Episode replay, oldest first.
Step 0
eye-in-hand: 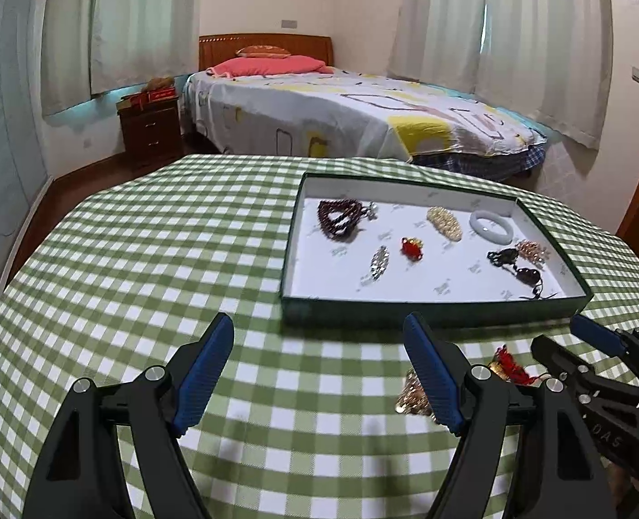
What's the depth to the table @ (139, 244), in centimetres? 27.3 centimeters
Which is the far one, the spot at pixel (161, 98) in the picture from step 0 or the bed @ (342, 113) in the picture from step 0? The spot at pixel (161, 98) in the picture from step 0
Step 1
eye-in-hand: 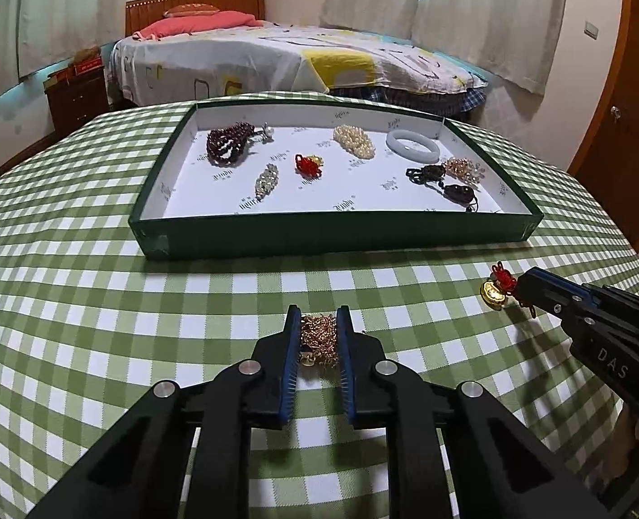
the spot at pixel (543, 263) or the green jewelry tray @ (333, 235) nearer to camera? The green jewelry tray @ (333, 235)
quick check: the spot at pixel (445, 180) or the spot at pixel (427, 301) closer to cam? The spot at pixel (427, 301)
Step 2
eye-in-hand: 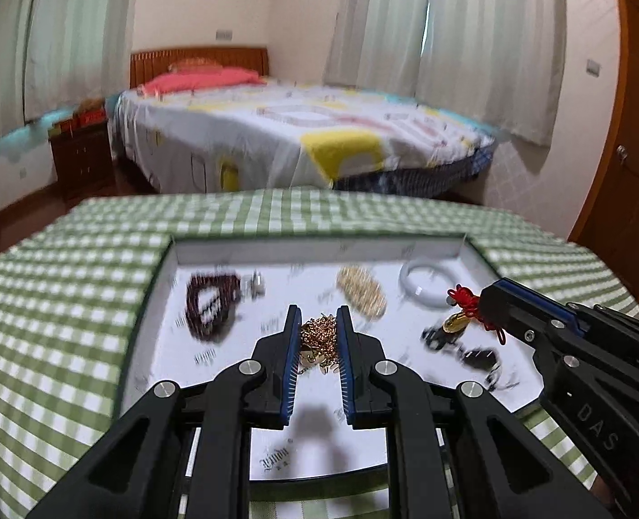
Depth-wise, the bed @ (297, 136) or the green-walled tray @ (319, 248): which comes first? The green-walled tray
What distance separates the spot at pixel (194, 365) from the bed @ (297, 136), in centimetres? 40.9 centimeters
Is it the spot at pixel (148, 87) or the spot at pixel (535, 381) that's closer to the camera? The spot at pixel (535, 381)
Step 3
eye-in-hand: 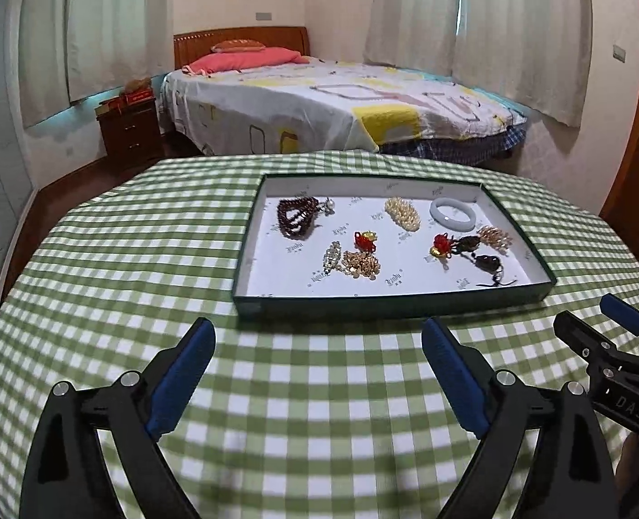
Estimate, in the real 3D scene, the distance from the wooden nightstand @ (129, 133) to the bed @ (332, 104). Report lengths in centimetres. 175.3 centimeters
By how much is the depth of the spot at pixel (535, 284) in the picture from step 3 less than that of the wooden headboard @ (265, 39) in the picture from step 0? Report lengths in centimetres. 165.9 centimeters
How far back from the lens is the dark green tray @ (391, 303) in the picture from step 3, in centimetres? 21.4 centimeters
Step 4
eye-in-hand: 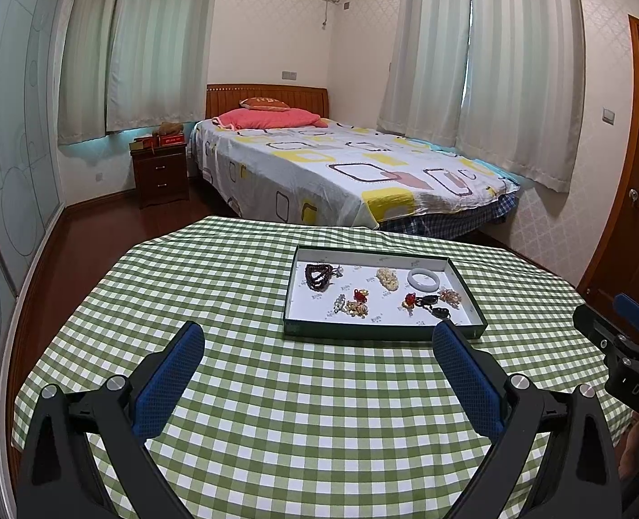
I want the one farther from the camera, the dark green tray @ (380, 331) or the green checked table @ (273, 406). The dark green tray
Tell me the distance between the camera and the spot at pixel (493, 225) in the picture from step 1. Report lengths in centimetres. 18.9 centimeters
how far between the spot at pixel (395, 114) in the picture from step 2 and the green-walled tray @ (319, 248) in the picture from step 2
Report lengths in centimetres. 98.5 centimeters
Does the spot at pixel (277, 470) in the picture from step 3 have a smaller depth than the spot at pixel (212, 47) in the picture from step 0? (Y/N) Y
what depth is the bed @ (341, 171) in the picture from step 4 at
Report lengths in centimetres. 93.6 centimeters
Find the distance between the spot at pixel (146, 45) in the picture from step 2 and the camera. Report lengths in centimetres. 137.8 centimeters
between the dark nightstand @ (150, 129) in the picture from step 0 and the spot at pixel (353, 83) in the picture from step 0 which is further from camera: The dark nightstand @ (150, 129) in the picture from step 0
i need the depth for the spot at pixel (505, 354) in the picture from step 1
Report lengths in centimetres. 14.2 centimeters
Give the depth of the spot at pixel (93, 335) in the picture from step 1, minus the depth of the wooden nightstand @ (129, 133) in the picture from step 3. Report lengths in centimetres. -137.1 centimeters
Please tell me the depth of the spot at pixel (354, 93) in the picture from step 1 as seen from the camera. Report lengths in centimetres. 54.7 centimeters
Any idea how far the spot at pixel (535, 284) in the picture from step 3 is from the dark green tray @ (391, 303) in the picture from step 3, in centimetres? 15.8 centimeters
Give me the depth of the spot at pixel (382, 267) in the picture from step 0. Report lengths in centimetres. 26.0 centimeters
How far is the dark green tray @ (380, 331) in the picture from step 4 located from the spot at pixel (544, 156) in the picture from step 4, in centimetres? 169.5 centimeters
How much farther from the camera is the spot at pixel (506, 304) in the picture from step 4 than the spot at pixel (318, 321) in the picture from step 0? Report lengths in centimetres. 28.4 centimeters
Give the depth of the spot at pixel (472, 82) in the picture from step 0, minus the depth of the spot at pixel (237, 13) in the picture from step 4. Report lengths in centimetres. -36.9 centimeters
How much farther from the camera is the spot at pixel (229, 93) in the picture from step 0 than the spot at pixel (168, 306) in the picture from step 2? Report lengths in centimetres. 88.3 centimeters
